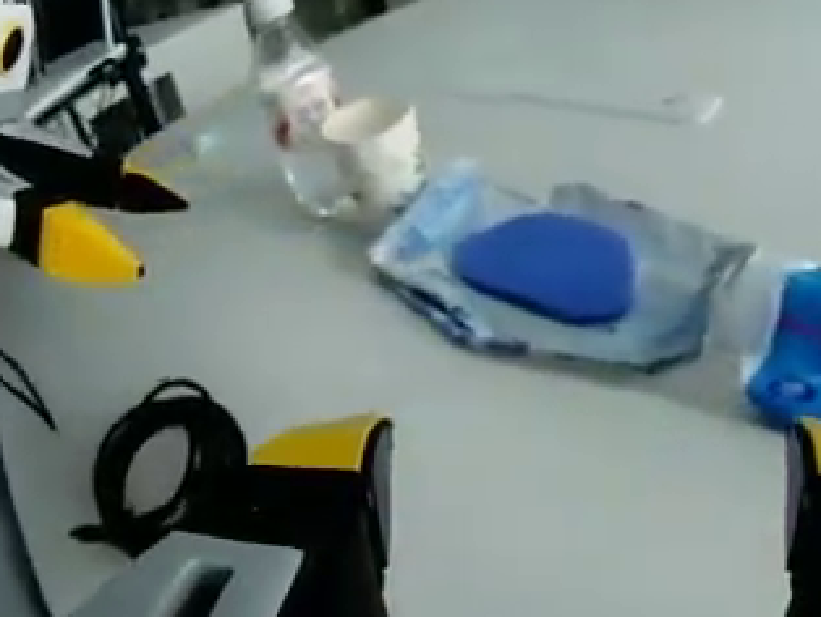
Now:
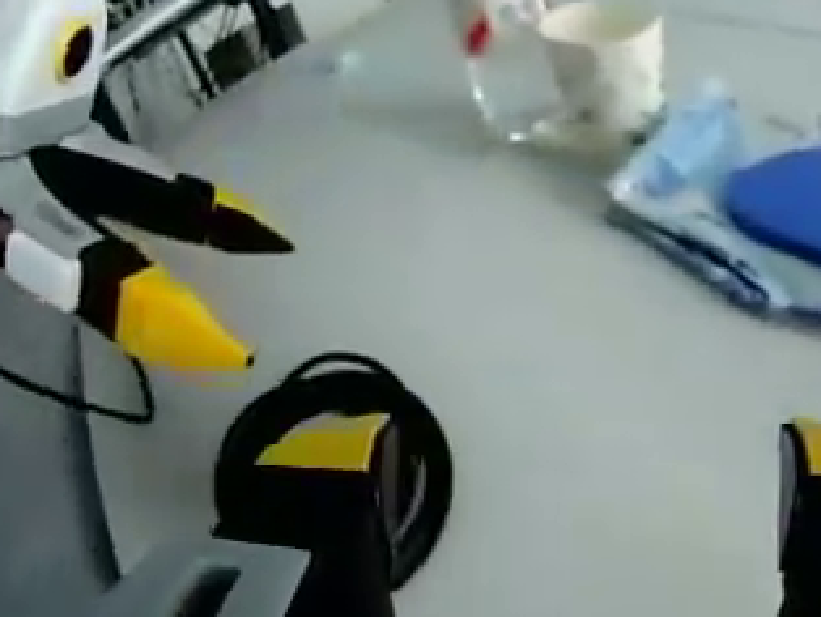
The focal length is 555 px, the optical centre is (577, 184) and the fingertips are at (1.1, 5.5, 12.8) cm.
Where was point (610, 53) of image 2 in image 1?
[366, 147]
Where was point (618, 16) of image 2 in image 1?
[382, 114]
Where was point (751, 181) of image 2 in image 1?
[478, 243]
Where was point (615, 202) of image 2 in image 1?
[374, 264]
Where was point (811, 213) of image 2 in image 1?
[518, 266]
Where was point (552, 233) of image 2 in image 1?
[332, 290]
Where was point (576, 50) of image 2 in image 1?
[341, 146]
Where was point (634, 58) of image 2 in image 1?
[386, 150]
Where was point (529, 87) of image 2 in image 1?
[323, 173]
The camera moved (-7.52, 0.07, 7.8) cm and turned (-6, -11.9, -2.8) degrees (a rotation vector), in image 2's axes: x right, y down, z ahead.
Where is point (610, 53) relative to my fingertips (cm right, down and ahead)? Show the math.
In image 1: (366, 147)
Lens distortion: too large to triangulate
Depth ≈ 26.2 cm
Right of the camera = (x - centre x) · depth / focal length = (610 - 577) · 26.2 / 555 = 1.6 cm
Down from the camera = (y - centre y) · depth / focal length = (53 - 184) · 26.2 / 555 = -6.2 cm
From the fingertips = (right, down, depth) - fingertips = (1.6, -6.2, 26.2) - (1.1, 5.5, 12.8) = (0.5, -11.7, 13.4) cm
Is that point where the fingertips would close? no
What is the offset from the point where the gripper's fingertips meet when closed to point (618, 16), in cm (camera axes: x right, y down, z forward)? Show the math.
In image 1: (382, 114)
Lens distortion: too large to triangulate
Depth ≈ 30.8 cm
Right of the camera ≈ 2.3 cm
Down from the camera ≈ -9.6 cm
From the fingertips = (right, down, depth) - fingertips = (2.3, -9.6, 30.8) - (1.1, 5.5, 12.8) = (1.2, -15.1, 18.0) cm
Is that point where the fingertips would close? no
